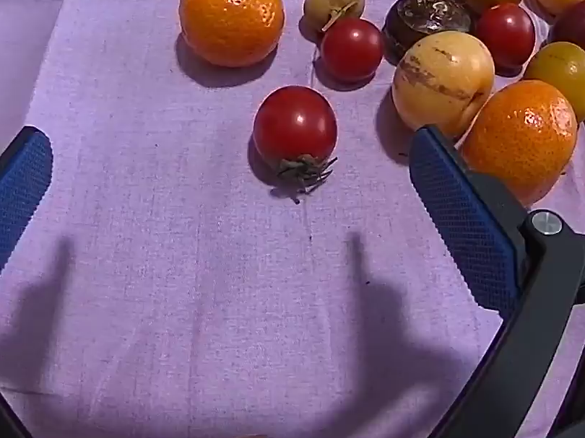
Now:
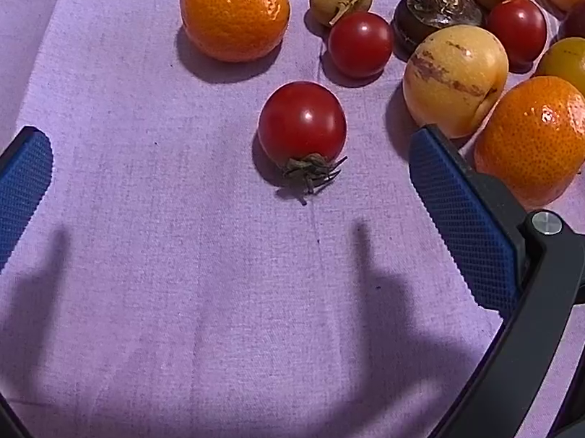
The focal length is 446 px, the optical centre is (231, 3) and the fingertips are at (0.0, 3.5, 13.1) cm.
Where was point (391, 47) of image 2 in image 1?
[382, 52]
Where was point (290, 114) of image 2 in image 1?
[283, 117]
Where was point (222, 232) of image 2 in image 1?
[218, 229]
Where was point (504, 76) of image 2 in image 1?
[490, 80]
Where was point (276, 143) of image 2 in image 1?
[269, 145]
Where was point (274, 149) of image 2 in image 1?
[268, 150]
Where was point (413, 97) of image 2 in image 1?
[401, 101]
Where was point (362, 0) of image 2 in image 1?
[354, 7]
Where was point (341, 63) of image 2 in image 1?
[333, 67]
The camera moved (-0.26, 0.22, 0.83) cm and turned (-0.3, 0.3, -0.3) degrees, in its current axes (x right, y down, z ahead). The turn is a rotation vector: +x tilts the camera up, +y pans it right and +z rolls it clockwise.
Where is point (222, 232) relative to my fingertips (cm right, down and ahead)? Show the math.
Match in image 1: (218, 229)
Lens distortion: too large to triangulate
Estimated depth ≈ 14.3 cm
Right of the camera ≈ -0.3 cm
Down from the camera ≈ 8.1 cm
From the fingertips = (right, down, depth) − fingertips = (-0.3, 8.1, 14.3) − (0.0, 3.5, 13.1) = (-0.3, 4.6, 1.2) cm
Would closing now pinch that exact spot? no
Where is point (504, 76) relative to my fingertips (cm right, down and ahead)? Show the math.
Match in image 1: (490, 80)
Lens distortion: too large to triangulate
Estimated depth ≈ 14.2 cm
Right of the camera ≈ 10.2 cm
Down from the camera ≈ 2.7 cm
From the fingertips = (right, down, depth) − fingertips = (10.2, 2.7, 14.2) − (0.0, 3.5, 13.1) = (10.2, -0.8, 1.1) cm
Would closing now pinch that exact spot? no
